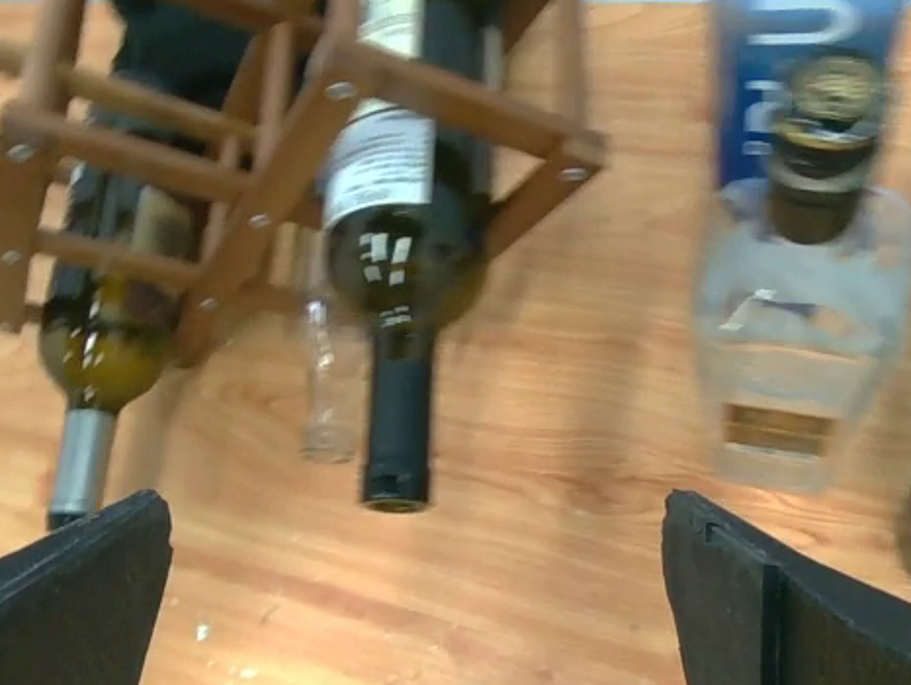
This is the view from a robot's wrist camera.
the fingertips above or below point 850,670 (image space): above
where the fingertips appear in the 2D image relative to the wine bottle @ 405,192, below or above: below
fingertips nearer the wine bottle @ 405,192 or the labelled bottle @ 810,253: the labelled bottle
